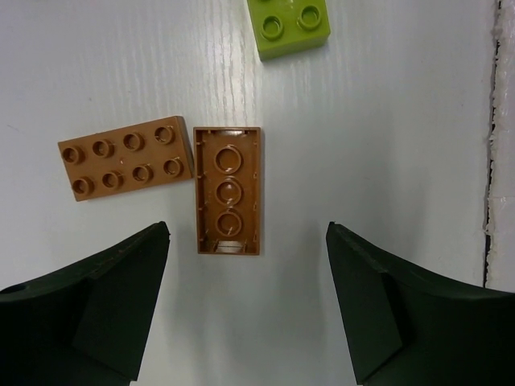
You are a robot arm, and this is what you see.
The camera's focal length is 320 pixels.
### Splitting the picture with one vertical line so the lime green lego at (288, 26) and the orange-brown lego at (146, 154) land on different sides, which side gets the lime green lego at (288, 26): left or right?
Right.

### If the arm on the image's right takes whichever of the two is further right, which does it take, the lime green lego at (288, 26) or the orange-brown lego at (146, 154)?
The lime green lego.

